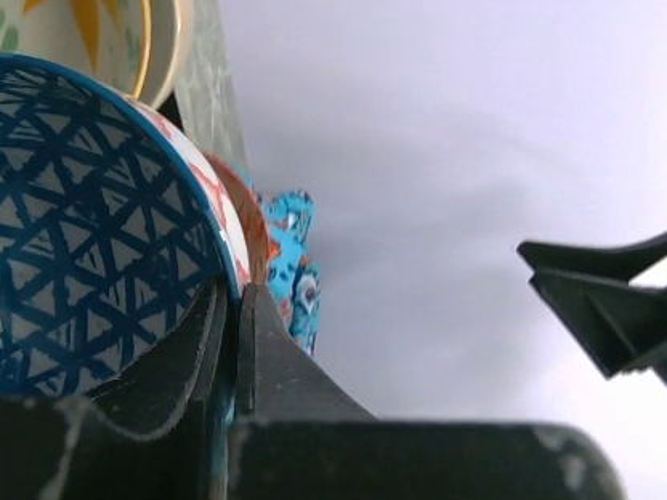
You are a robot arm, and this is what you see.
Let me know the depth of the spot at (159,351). 9.7cm
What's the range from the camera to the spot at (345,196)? 78.4cm
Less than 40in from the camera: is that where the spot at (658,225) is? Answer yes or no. yes
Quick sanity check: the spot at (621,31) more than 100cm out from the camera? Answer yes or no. no
